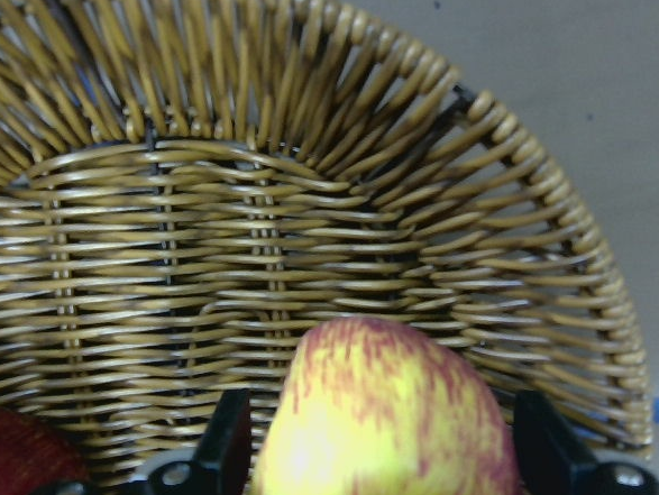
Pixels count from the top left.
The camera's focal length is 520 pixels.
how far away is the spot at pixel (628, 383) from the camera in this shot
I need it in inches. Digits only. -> 5.8
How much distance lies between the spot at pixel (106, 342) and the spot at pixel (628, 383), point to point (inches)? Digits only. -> 6.2
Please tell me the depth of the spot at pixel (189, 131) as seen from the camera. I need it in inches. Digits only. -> 6.0
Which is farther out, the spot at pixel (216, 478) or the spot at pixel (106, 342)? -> spot at pixel (106, 342)
